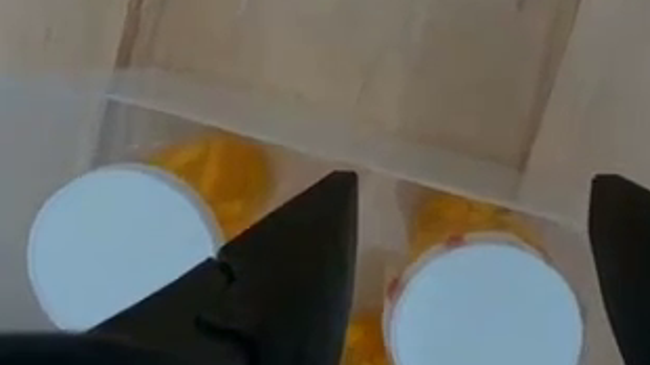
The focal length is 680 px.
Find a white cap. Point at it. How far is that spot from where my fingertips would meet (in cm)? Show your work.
Where the fingertips would meet: pixel (485, 211), depth ~ 11.0 cm
White cap: pixel (126, 231), depth ~ 15.5 cm
Ahead = object depth - fingertip depth = 15.5 - 11.0 = 4.5 cm
Right of the fingertips ~ -7.8 cm
Down from the fingertips ~ 1.3 cm
Distance = sqrt(ahead**2 + right**2 + down**2) = sqrt(4.5**2 + (-7.8)**2 + 1.3**2) = 9.1 cm
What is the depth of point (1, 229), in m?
0.230
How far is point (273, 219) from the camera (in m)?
0.086
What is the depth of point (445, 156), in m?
0.225
